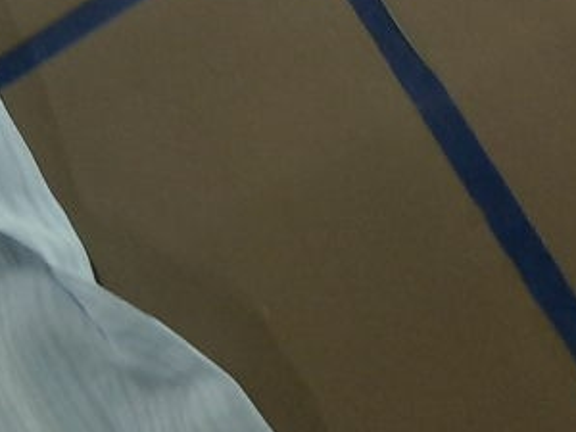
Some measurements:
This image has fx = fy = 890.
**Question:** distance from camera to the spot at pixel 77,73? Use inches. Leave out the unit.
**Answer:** 10.7

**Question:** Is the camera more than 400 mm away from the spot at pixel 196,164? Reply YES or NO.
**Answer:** NO.

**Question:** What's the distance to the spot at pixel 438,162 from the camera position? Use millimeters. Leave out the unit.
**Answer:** 256

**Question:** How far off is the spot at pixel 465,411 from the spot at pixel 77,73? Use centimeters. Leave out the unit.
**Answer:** 15.1

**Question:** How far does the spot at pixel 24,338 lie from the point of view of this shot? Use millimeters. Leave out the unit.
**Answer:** 264

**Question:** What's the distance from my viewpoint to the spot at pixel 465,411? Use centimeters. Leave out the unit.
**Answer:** 25.0

